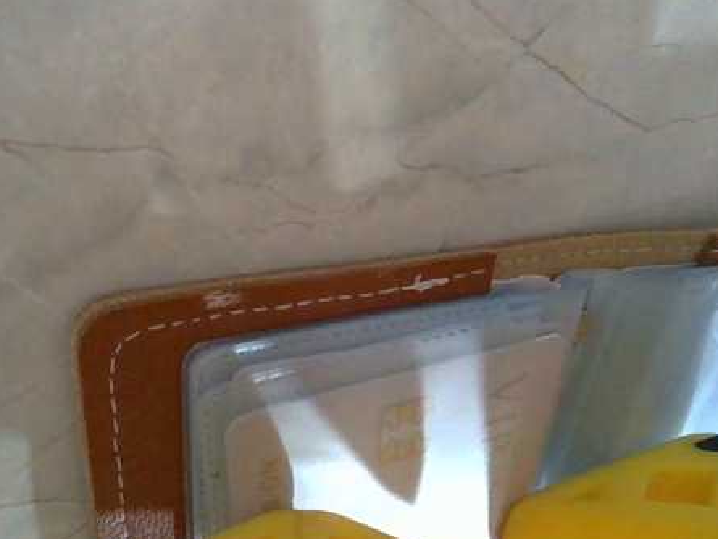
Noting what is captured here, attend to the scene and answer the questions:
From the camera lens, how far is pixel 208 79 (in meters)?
0.065

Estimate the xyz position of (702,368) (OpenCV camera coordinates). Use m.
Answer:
(0.059, 0.017, 0.114)

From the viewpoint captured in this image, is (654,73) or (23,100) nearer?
(23,100)

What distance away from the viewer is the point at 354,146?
77 millimetres

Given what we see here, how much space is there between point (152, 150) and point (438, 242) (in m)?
0.042

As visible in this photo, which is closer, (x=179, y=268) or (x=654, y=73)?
(x=179, y=268)

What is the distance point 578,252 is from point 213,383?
61 mm

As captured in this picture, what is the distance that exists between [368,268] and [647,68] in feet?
0.166

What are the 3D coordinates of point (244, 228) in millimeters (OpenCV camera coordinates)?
(-14, -5, 74)

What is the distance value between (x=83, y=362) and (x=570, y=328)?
0.240 feet

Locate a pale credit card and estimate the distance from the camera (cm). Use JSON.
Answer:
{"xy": [352, 433], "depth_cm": 8.7}

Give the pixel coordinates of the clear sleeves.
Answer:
(691,354)

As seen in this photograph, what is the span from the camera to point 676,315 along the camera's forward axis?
108 mm

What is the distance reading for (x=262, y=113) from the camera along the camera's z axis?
6.9 cm

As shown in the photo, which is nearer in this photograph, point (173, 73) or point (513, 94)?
point (173, 73)

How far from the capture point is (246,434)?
3.09 inches

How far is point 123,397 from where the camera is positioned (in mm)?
71

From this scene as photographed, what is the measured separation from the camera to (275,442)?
8.1 cm

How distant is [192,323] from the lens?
0.073 meters
